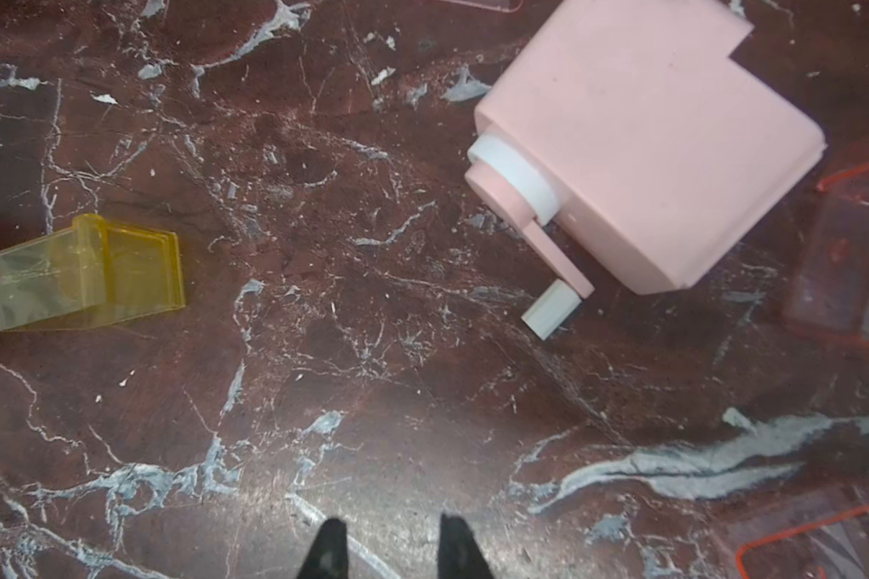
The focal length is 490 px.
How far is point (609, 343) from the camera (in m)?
0.179
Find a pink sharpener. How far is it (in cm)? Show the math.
Pixel: (645, 126)
Edge pixels: (518, 54), (721, 257)
Size in pixels = √((721 - 518)² + (257 - 54)²) = 287 px
Physical size ≈ 7.6 cm
Depth = focal length × physical size / size in pixels = 490 × 7.6 / 287 = 13.0 cm
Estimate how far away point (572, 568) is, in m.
0.176
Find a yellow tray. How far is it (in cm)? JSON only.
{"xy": [93, 274], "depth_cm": 17.9}
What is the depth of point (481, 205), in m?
0.194
